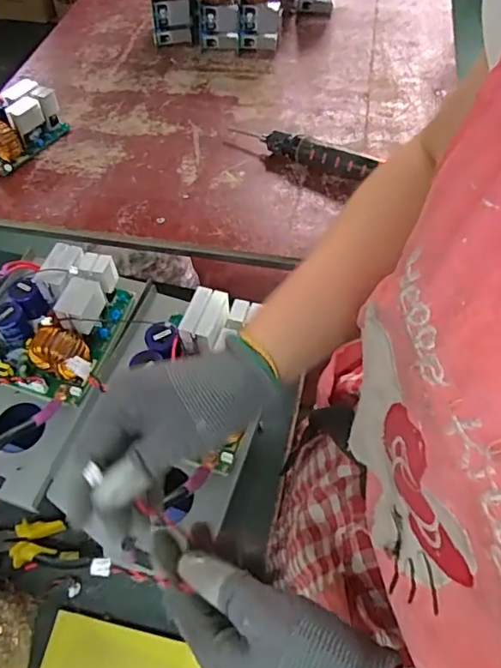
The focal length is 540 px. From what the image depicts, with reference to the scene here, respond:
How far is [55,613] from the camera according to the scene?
530 mm

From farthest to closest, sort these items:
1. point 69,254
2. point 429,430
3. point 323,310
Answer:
point 69,254, point 323,310, point 429,430

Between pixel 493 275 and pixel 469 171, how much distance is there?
0.169ft

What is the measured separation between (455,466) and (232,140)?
2.331 ft

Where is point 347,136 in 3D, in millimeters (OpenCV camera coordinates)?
(149, -307, 827)

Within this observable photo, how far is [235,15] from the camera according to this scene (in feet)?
3.033

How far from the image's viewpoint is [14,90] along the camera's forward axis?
2.611ft

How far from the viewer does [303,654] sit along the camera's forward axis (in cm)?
29.4

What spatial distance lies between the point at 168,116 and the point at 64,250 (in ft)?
1.322

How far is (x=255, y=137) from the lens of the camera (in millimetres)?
822

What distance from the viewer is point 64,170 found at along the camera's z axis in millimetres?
795

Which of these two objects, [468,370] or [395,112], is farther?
[395,112]

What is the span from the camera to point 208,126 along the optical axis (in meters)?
0.848

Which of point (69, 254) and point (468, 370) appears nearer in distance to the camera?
point (468, 370)

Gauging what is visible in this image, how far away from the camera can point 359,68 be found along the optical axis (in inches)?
37.17

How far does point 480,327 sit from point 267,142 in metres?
0.658

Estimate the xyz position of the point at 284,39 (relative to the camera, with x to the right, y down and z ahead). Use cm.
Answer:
(6.6, -57.5, 100.9)

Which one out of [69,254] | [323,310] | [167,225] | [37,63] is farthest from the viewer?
[37,63]

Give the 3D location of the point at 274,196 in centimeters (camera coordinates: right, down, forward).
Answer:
(3.2, -19.6, 75.2)

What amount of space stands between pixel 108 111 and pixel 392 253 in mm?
708

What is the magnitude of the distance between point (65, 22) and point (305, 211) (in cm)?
74.7

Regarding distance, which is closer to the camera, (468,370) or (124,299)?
(468,370)

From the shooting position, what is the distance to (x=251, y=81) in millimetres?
922
